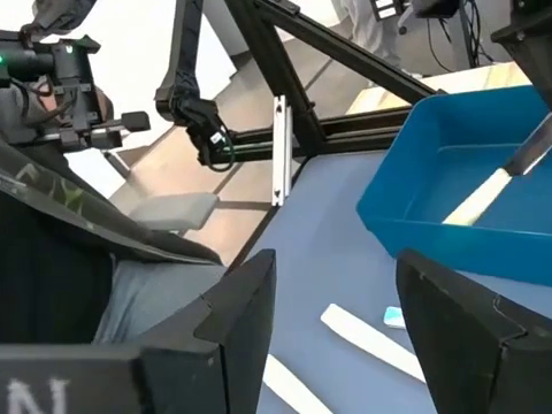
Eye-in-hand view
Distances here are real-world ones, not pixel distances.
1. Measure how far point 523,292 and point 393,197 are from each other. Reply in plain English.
A string stretched from point 523,292 to point 393,197 would measure 14.7 centimeters.
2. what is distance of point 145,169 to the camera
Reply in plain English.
Point 145,169 appears at a camera distance of 297.9 centimeters.
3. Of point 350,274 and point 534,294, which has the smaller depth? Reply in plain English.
Of point 350,274 and point 534,294, the shallower in depth is point 534,294.
